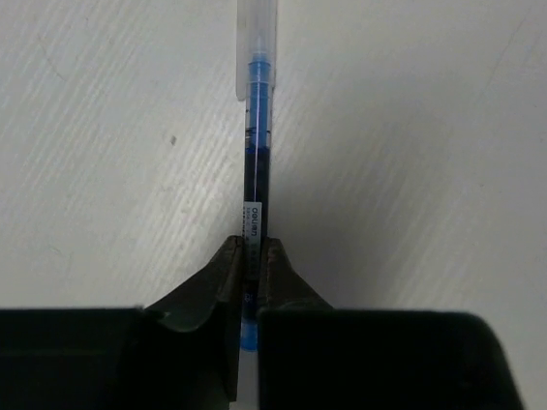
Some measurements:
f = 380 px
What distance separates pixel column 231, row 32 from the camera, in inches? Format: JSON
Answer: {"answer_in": 5.7}
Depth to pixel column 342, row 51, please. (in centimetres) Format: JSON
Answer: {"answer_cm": 14.6}
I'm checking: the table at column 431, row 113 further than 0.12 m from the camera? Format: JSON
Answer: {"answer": true}
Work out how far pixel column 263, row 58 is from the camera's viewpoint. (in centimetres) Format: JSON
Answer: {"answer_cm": 14.5}
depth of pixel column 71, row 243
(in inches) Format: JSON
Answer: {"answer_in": 5.7}
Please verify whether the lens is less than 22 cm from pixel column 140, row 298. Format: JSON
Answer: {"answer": true}
